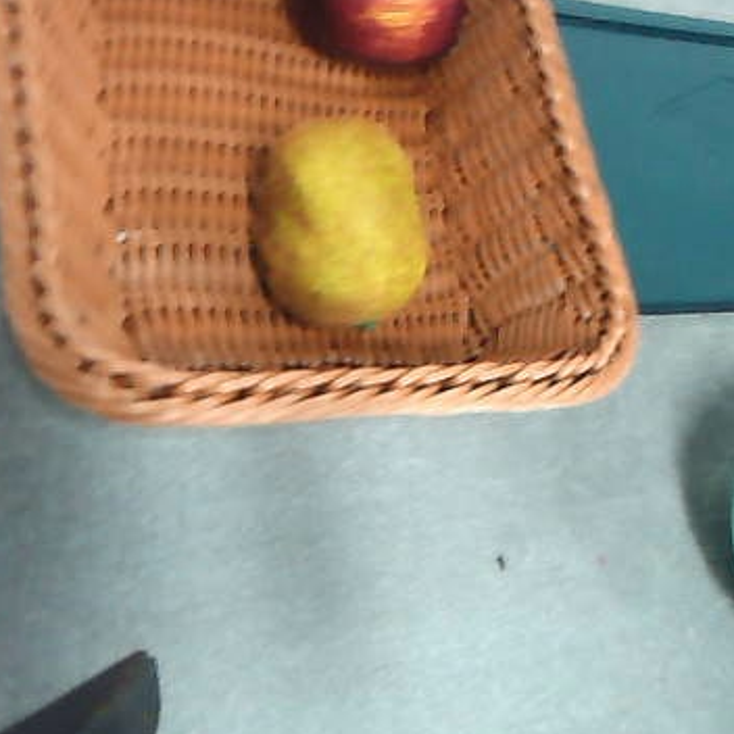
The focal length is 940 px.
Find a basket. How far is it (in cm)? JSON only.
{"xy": [147, 63], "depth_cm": 34.4}
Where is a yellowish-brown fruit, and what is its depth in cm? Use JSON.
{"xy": [343, 240], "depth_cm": 29.7}
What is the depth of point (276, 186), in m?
0.303
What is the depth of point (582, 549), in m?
0.361
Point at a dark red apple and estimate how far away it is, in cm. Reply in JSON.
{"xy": [384, 5], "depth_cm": 34.0}
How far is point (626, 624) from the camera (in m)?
0.357
